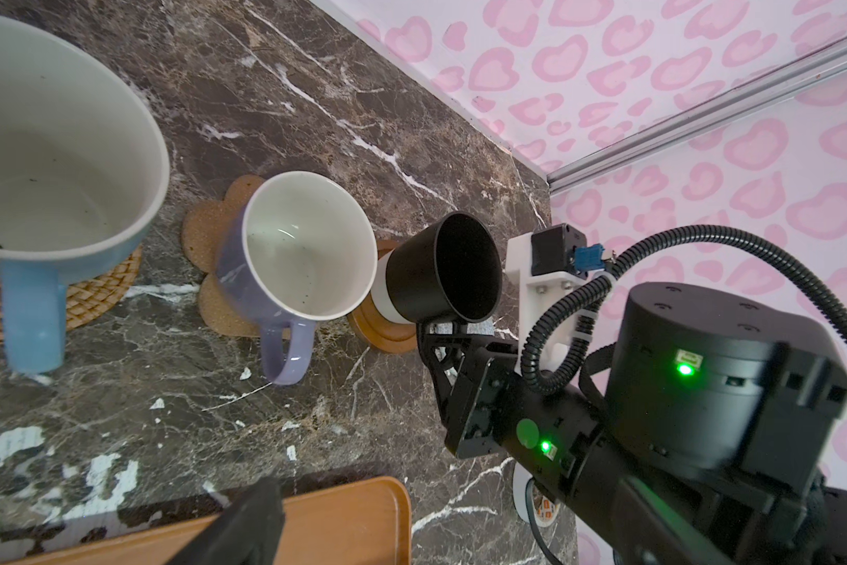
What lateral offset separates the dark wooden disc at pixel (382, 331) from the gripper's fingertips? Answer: left: 5.7cm
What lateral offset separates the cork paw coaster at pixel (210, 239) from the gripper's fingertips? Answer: left: 16.6cm
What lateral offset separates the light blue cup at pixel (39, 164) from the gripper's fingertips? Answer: left: 22.5cm
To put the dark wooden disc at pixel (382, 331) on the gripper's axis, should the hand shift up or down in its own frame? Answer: down
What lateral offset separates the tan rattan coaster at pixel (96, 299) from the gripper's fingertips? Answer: left: 20.4cm
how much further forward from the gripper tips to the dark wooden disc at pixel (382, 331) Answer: around 23.2cm
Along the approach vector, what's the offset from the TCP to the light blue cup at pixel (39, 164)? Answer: around 14.8cm
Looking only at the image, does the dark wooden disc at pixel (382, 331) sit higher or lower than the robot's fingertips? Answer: higher
